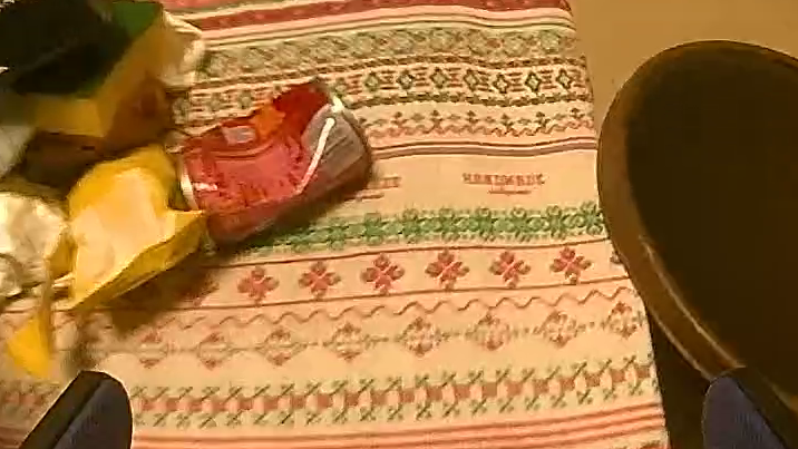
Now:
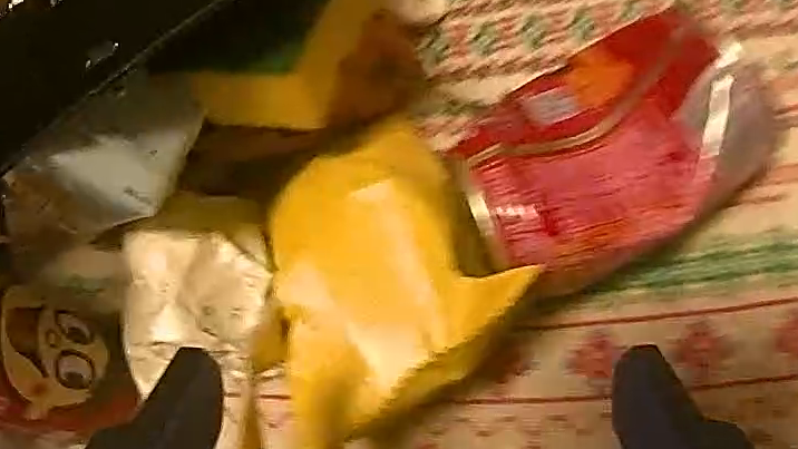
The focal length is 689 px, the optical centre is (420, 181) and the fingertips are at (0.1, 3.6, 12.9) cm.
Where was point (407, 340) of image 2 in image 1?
[138, 242]
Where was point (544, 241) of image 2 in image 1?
[217, 198]
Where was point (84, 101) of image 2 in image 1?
out of view
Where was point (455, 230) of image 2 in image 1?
[171, 193]
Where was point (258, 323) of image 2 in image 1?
[55, 249]
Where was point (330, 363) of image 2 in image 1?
[95, 267]
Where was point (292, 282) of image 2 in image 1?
[78, 224]
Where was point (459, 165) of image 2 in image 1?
[178, 160]
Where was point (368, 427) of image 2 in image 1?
[113, 303]
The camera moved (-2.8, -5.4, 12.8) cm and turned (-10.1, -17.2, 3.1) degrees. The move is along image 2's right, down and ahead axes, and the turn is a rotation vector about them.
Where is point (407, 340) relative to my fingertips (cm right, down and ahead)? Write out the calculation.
Match in image 1: (138, 242)
Lens distortion: noticeable, but triangulation still works here
Without the rotation = (138, 242) rotated by (10.1, 17.2, -3.1) degrees = (360, 128)
Parallax in y = 128 - 340 = -212 px
Pixels from centre = 128 - 181 = -53 px
Depth = (focal length * move down - pixels from centre * move ahead) / parallax = (689 * (-5.4) - (-53) * 12.8) / (-212) = (-3720.6 - (-678.4)) / (-212) = -3042.2 / (-212) = 14.3 cm
Right of the camera = (x - centre x) * depth / focal length = (407 - 420) * 14.3 / 689 = -0.3 cm
Down from the camera = (y - centre y) * depth / focal length = (340 - 181) * 14.3 / 689 = 3.3 cm
From the fingertips = (right, down, depth) - fingertips = (-0.3, 3.3, 14.3) - (0.1, 3.6, 12.9) = (-0.4, -0.3, 1.4) cm
Is that point where the fingertips would close? maybe
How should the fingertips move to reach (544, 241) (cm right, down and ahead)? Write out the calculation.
Match in image 1: (217, 198)
Lens distortion: small
Without the rotation = (217, 198) rotated by (10.1, 17.2, -3.1) degrees = (427, 82)
Parallax in y = 82 - 241 = -159 px
Pixels from centre = 82 - 181 = -99 px
Depth = (focal length * move down - pixels from centre * move ahead) / parallax = (689 * (-5.4) - (-99) * 12.8) / (-159) = (-3720.6 - (-1267.2)) / (-159) = -2453.4 / (-159) = 15.4 cm
Right of the camera = (x - centre x) * depth / focal length = (544 - 420) * 15.4 / 689 = 2.8 cm
Down from the camera = (y - centre y) * depth / focal length = (241 - 181) * 15.4 / 689 = 1.3 cm
From the fingertips = (right, down, depth) - fingertips = (2.8, 1.3, 15.4) - (0.1, 3.6, 12.9) = (2.7, -2.3, 2.5) cm
Is that point where the fingertips would close? no
